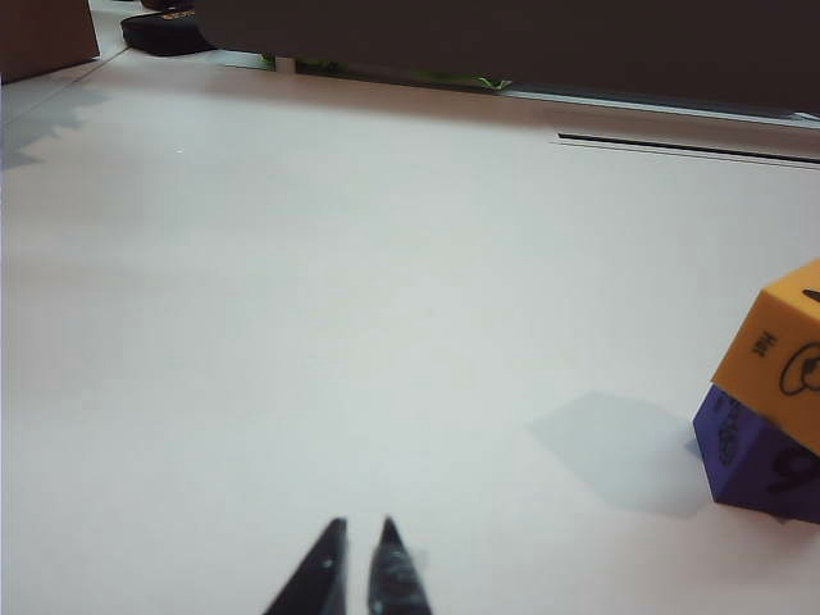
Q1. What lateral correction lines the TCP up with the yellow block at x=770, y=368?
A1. 5.8 in right

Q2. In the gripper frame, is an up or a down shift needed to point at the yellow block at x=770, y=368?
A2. down

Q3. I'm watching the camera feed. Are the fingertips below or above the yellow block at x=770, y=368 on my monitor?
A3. below

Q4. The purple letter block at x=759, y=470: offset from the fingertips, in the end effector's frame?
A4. 6.0 in right, then 4.0 in down, then 4.8 in forward

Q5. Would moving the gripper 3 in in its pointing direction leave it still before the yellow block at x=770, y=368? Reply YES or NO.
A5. YES

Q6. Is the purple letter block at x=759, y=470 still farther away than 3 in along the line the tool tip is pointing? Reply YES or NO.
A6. YES

